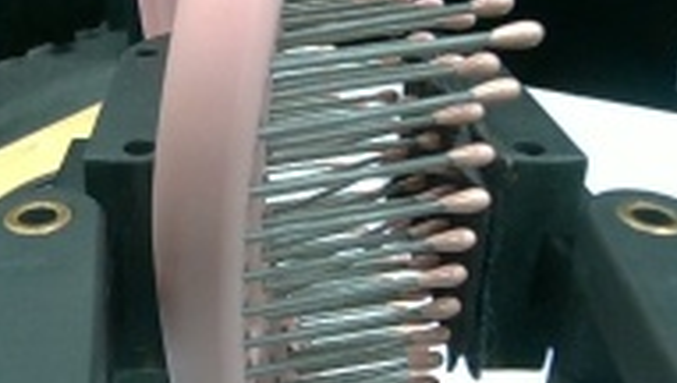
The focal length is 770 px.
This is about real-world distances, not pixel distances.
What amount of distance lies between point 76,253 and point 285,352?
1.24 inches

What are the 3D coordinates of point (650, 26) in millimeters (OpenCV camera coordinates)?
(245, -132, 631)

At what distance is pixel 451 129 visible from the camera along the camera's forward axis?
0.09 metres

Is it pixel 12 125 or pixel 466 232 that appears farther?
pixel 12 125

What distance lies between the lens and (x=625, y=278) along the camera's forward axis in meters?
0.07

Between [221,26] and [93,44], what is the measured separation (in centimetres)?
266.0

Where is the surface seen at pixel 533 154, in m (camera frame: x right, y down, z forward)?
(0.022, -0.004, 0.090)

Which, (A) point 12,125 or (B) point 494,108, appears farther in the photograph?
(A) point 12,125

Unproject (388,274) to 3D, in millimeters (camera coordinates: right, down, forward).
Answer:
(5, 10, 92)

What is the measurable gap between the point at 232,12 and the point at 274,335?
41mm

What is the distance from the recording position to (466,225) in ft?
0.30

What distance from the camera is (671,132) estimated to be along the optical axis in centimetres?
55.1

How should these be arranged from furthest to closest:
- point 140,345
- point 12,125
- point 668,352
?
point 12,125 > point 140,345 > point 668,352

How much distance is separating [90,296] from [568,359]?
53 millimetres

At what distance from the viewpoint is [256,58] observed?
0.218 ft

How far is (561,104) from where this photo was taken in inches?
23.22

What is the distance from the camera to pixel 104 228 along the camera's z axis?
75 millimetres

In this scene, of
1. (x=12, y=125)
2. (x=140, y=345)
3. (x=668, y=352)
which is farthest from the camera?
(x=12, y=125)

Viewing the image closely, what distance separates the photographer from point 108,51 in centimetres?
247.2

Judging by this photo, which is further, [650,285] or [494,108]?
[494,108]

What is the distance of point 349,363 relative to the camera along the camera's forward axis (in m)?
0.09

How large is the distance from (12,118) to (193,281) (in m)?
2.14

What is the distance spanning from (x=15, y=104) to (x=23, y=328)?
223.4cm
